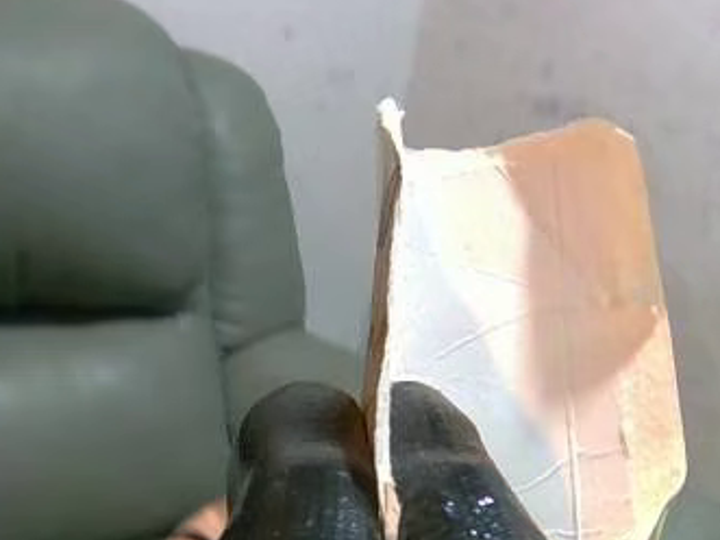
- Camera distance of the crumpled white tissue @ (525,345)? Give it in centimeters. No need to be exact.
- 14 cm
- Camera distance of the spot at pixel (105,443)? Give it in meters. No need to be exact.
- 0.85 m
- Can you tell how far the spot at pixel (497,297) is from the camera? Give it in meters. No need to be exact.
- 0.14 m
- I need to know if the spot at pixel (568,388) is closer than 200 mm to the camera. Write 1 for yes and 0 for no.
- 1
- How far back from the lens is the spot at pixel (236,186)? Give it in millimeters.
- 1050 mm
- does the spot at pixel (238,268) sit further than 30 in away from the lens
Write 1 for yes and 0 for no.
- 1
